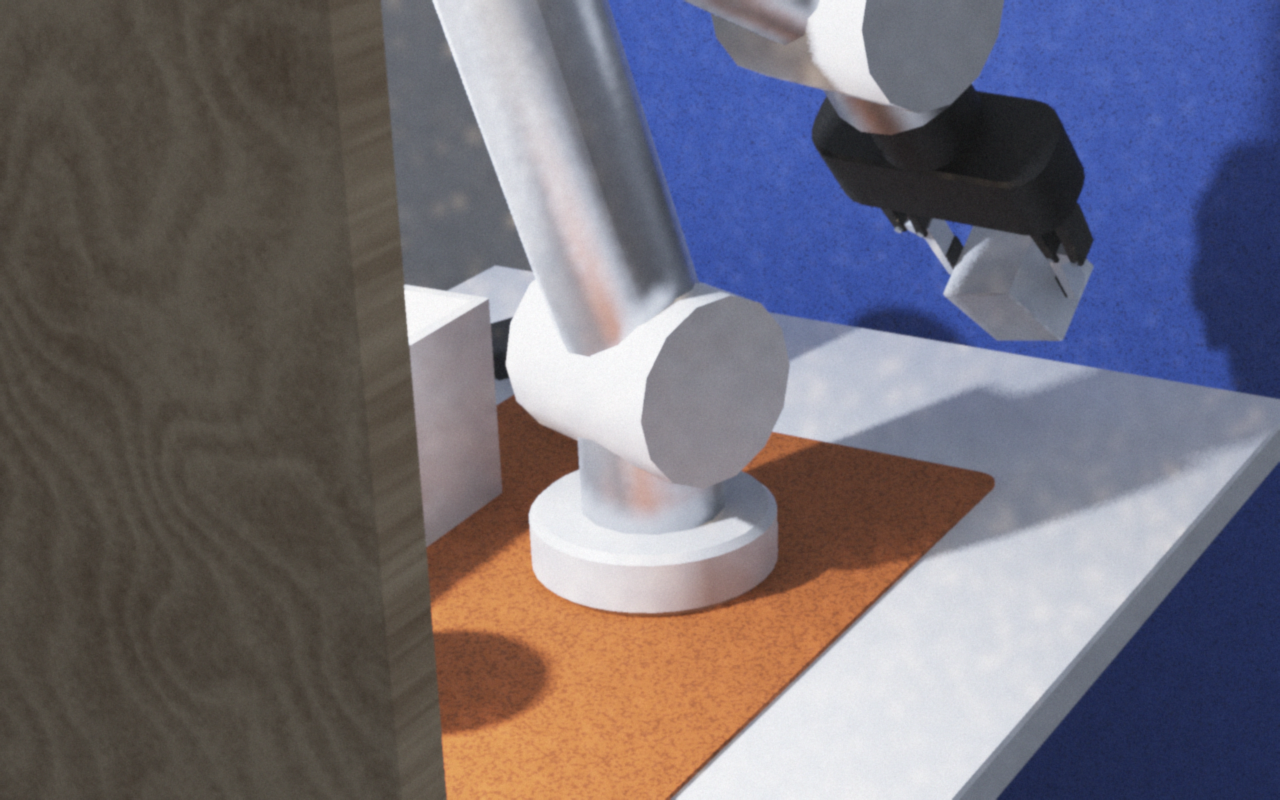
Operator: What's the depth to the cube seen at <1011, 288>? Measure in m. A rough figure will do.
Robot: Roughly 1.4 meters
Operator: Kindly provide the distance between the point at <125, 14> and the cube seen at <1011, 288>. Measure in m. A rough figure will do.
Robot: Roughly 0.8 meters
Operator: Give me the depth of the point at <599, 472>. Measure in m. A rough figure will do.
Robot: Roughly 1.2 meters
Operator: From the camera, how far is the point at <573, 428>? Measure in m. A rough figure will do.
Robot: Roughly 1.2 meters
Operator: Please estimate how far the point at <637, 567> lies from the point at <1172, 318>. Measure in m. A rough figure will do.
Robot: Roughly 0.6 meters
